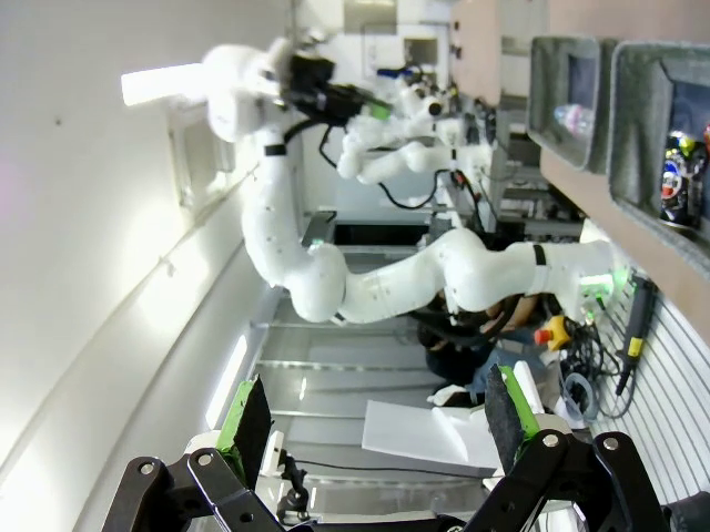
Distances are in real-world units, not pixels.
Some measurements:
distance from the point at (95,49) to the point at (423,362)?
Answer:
My estimate is 385.5 cm.
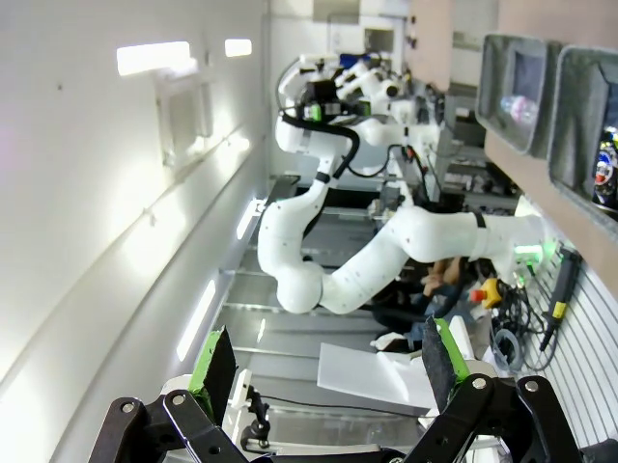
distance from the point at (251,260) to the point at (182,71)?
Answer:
My estimate is 258.1 cm.
